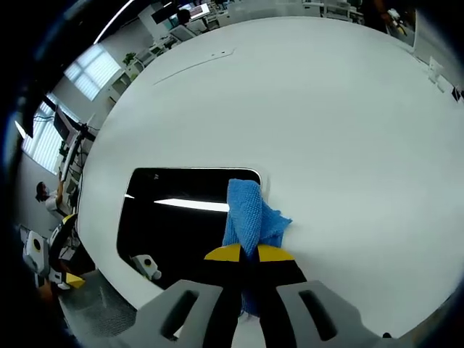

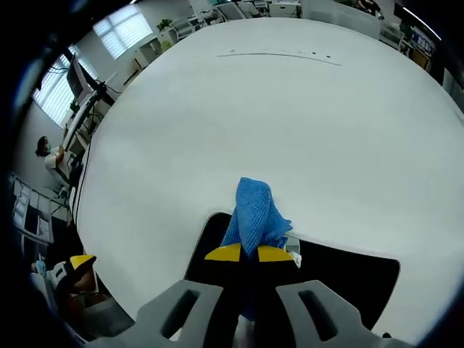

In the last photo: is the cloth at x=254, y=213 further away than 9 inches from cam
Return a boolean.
false
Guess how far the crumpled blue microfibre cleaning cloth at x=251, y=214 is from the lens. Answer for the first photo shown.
4.1 inches
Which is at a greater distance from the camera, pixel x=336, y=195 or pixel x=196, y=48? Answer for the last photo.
pixel x=196, y=48
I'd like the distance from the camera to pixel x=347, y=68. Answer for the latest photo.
7.9 inches
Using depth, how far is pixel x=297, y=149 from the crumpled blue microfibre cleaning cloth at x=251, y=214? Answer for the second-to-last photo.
3.6 inches
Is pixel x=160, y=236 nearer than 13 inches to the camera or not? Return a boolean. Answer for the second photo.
true
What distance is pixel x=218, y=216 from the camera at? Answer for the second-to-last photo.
5.6 inches
